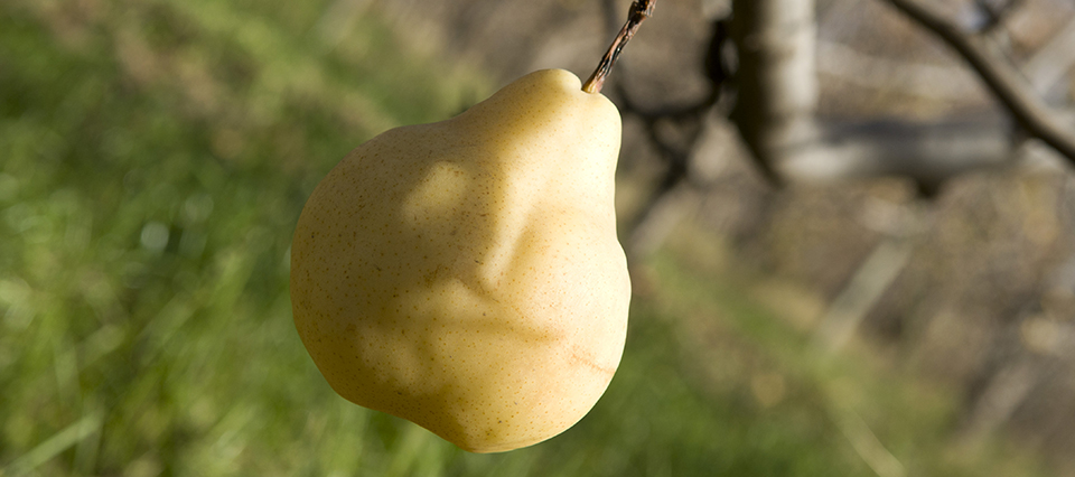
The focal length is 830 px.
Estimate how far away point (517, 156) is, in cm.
19.7
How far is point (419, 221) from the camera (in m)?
0.18
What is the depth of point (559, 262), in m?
0.19
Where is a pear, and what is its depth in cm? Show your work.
Pixel: (473, 268)
Edges: (385, 409), (577, 80)
Span in pixels = √((577 − 385)² + (409 − 80)²) = 381 px
Real span ≈ 8.6 cm
Depth = focal length × real span ÷ span in pixels = 830 × 8.6 ÷ 381 = 18.7 cm
